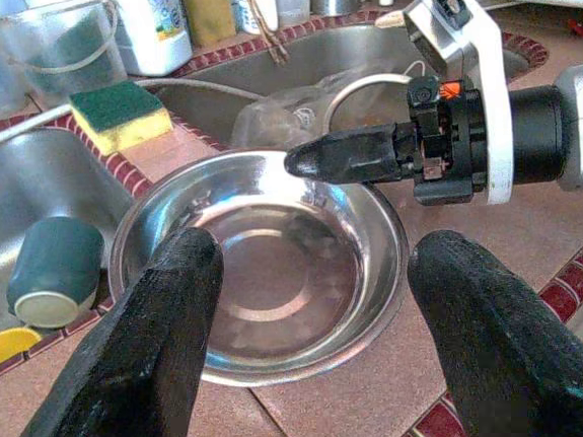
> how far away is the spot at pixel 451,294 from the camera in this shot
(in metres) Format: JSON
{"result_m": 0.084}
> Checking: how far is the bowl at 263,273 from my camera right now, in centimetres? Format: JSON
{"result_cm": 23.2}
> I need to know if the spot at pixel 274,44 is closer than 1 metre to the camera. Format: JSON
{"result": true}
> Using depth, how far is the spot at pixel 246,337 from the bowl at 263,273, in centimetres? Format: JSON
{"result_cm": 4.0}
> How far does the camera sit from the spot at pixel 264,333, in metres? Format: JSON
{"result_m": 0.205}
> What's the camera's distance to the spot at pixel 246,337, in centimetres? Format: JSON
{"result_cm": 20.3}
